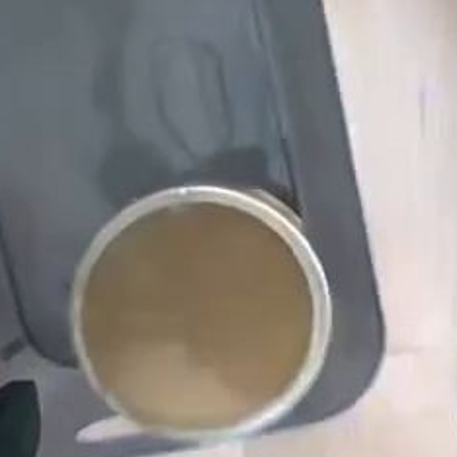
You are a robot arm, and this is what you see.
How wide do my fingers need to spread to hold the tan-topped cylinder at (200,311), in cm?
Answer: Probably around 5.7 centimetres.
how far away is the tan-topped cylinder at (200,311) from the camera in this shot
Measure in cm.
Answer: That's 14.0 centimetres.
